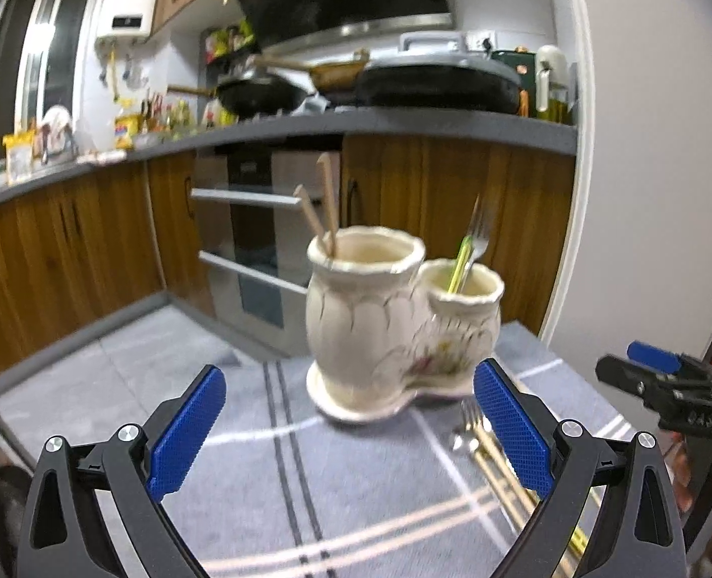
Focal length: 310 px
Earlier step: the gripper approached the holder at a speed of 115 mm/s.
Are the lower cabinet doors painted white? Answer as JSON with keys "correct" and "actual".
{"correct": false, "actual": "brown wood-look"}

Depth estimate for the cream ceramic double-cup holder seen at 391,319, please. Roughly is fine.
21 cm

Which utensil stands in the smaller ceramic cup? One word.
Fork

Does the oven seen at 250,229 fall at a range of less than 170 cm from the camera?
Yep

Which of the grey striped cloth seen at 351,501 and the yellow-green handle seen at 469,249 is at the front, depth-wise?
The grey striped cloth

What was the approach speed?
The approach speed was 115 mm/s.

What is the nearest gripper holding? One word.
Nothing

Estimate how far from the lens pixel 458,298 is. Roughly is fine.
23 cm

